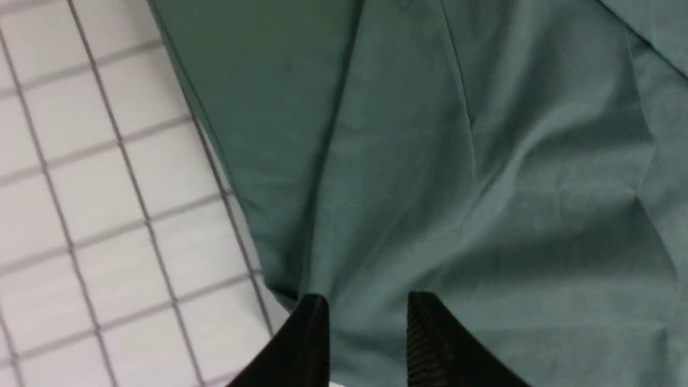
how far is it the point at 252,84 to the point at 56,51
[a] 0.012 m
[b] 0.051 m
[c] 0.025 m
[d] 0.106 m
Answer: d
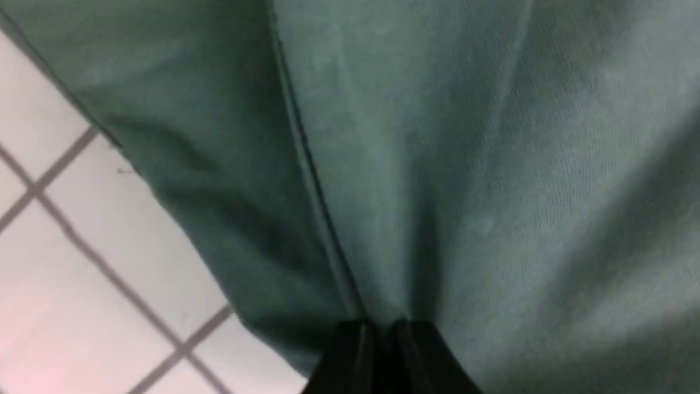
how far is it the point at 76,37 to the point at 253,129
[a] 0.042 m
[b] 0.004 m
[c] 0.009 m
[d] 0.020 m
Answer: a
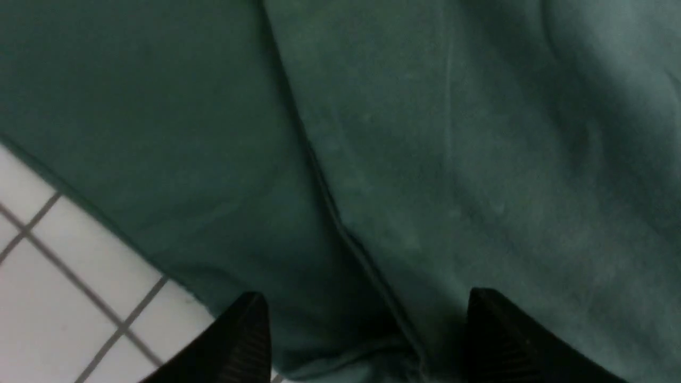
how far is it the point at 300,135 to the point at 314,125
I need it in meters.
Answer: 0.006 m
